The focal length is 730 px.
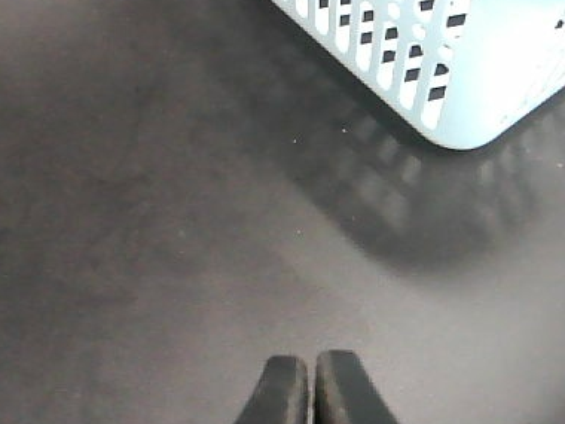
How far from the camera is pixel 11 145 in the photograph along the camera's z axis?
0.385 m

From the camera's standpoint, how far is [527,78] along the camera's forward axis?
0.339 meters

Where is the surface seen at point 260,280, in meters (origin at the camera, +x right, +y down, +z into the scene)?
(-0.010, 0.033, 0.348)

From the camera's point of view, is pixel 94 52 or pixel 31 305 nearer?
pixel 31 305

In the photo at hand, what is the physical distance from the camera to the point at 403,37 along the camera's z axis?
339mm

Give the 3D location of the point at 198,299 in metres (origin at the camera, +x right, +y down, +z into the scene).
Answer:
(-0.039, 0.041, 0.343)

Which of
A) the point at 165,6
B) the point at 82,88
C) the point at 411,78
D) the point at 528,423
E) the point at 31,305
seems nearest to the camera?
the point at 528,423

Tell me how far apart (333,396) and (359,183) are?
28.6 centimetres

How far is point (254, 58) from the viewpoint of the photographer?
0.422m

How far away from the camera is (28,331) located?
33.2 cm

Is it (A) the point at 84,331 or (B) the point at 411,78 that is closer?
(A) the point at 84,331

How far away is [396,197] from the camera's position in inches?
14.76

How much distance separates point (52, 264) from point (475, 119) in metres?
0.217

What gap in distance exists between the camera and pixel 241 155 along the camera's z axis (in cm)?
38.6

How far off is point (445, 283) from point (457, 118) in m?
0.083

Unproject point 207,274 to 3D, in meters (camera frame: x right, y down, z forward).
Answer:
(-0.036, 0.030, 0.349)

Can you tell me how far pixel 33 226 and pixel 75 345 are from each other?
68 millimetres

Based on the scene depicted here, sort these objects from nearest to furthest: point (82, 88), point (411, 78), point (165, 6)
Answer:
point (411, 78)
point (82, 88)
point (165, 6)

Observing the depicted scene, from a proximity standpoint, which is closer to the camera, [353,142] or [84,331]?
[84,331]

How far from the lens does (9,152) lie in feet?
1.257

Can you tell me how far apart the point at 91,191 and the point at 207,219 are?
2.39 inches

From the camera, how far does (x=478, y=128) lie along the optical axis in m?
0.367

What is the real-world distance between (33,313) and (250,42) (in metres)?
0.196
